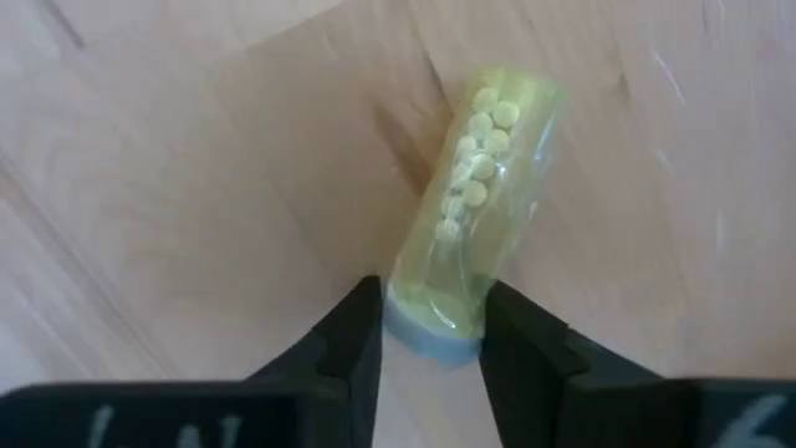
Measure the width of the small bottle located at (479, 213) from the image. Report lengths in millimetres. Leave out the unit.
27
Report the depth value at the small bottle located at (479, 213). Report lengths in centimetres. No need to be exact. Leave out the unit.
10
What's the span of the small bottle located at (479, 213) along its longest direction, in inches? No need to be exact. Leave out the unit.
3
